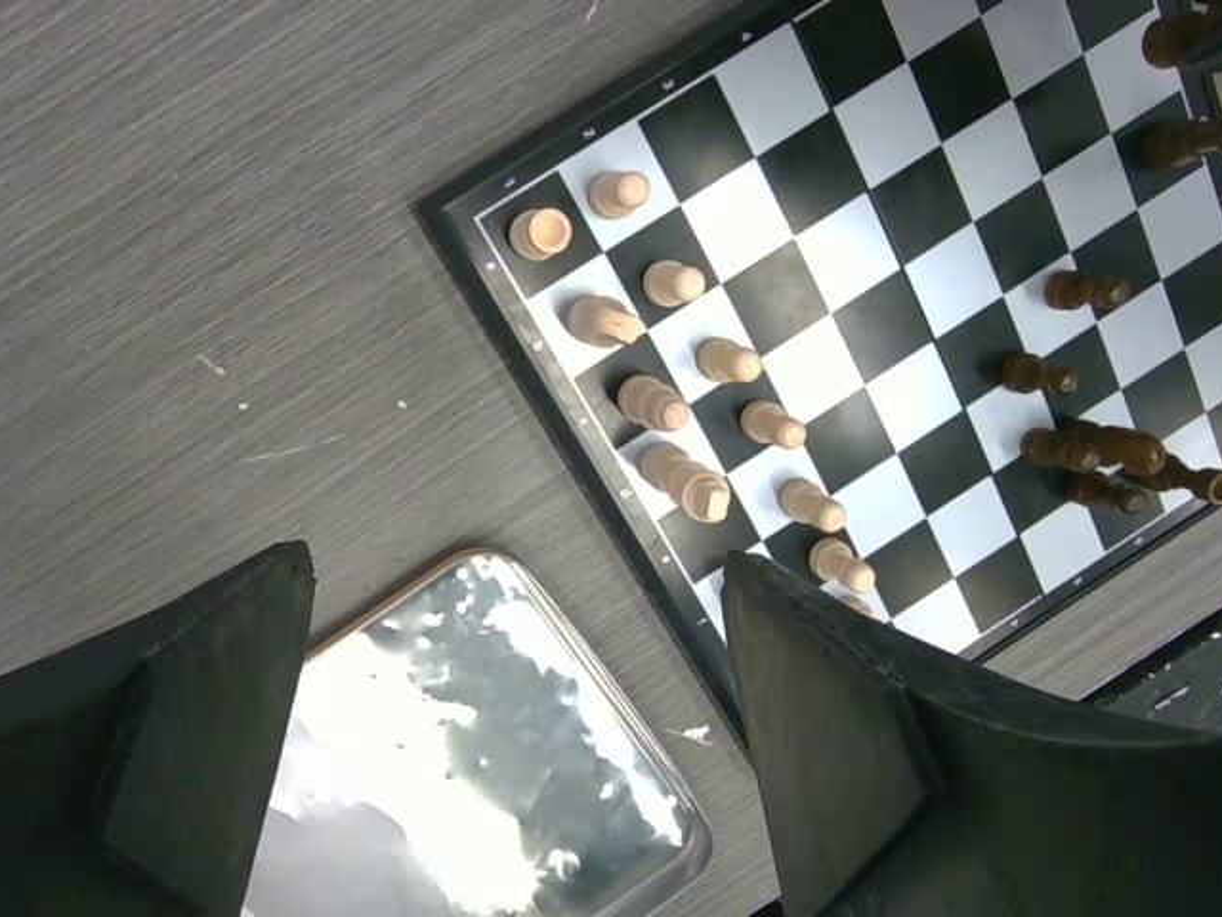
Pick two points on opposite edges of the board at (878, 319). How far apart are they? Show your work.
True size ≈ 24.4 cm
Edges: (595, 493), (1139, 161)
Size in the image = sqrt((1139 - 595)^2 + (493 - 161)^2) = 637 px
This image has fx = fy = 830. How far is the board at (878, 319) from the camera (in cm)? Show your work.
Depth = focal length * true size / size in the image = 830 * 24.4 / 637 = 31.8 cm
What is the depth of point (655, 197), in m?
0.285
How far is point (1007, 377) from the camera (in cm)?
31.9
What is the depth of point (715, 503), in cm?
25.5
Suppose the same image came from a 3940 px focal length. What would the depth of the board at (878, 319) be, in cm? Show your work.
Depth = focal length * true size / size in the image = 3940 * 24.4 / 637 = 150.9 cm
